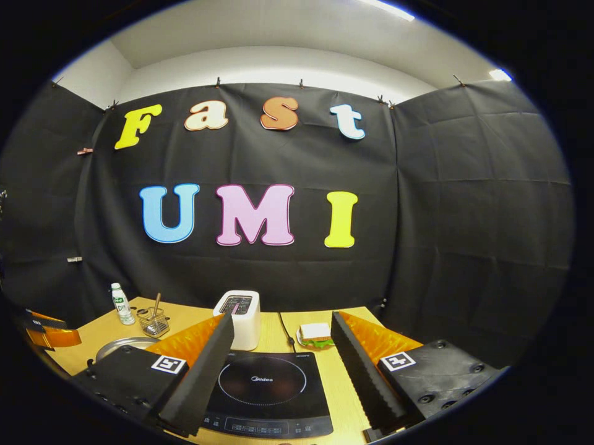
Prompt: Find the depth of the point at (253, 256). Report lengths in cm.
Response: 98.0 centimetres

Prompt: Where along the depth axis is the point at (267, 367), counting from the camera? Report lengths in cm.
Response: 38.7 centimetres

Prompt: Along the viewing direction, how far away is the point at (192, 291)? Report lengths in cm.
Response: 91.6 centimetres

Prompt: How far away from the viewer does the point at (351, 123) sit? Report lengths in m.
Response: 1.102 metres

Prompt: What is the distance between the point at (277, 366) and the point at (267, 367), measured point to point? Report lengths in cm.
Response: 2.7 centimetres

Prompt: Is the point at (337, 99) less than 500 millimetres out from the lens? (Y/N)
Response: N

